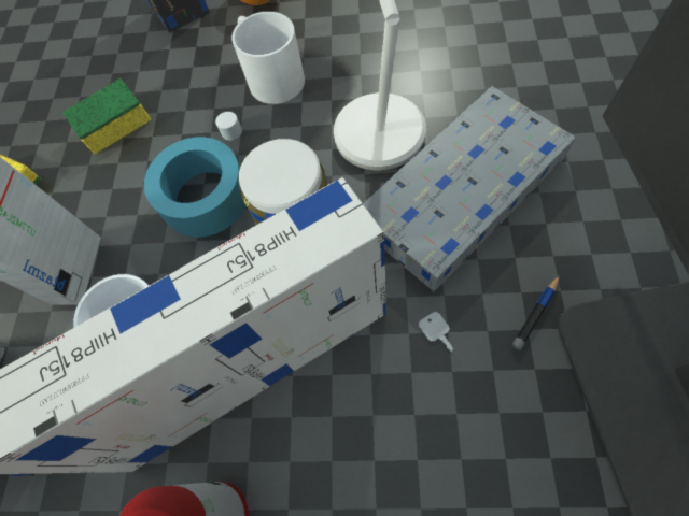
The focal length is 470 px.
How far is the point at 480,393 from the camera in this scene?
0.473 metres

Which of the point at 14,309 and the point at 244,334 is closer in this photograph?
the point at 244,334

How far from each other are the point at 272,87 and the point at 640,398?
1.825ft

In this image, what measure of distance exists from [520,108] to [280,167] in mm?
316

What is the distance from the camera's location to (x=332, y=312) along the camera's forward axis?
0.414m

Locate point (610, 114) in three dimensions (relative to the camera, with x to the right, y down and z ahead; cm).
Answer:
(26.1, -14.1, 45.8)

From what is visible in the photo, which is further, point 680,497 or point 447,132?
point 447,132

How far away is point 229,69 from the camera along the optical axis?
0.691 meters

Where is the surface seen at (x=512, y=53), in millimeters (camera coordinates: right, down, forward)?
(236, -288, 655)

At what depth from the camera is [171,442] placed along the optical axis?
464mm

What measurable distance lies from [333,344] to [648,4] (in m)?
0.662

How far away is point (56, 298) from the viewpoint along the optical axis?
1.747ft

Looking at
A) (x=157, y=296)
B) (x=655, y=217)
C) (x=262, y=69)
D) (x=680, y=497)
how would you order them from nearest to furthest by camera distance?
(x=157, y=296) → (x=680, y=497) → (x=655, y=217) → (x=262, y=69)

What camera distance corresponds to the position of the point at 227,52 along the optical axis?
2.315 feet

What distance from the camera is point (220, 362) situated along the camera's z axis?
1.200ft

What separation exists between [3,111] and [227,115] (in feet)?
1.185

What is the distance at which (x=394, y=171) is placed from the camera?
1.942 feet
